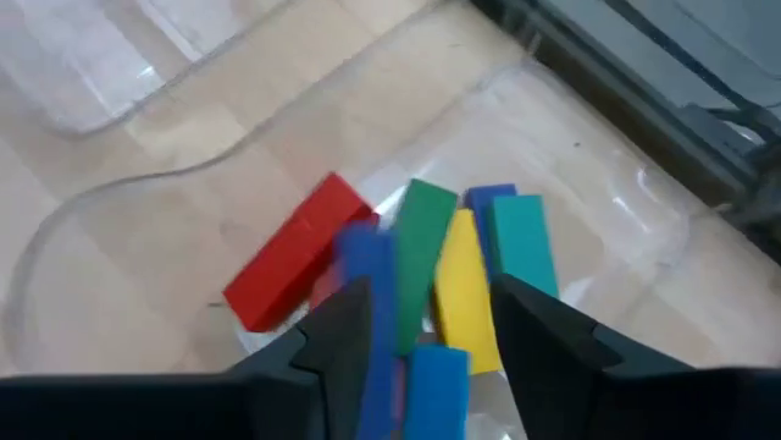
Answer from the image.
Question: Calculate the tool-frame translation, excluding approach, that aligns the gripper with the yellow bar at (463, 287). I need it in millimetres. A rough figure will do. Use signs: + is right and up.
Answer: 21, -37

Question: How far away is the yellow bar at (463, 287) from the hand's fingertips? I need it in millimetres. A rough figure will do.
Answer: 79

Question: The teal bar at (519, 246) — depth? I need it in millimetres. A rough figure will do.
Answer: 184

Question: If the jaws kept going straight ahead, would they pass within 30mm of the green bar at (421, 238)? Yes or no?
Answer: Yes

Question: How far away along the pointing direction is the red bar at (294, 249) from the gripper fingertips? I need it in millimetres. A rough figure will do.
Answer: 62

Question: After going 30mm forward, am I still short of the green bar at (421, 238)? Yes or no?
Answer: Yes

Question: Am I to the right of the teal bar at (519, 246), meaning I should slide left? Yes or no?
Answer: No

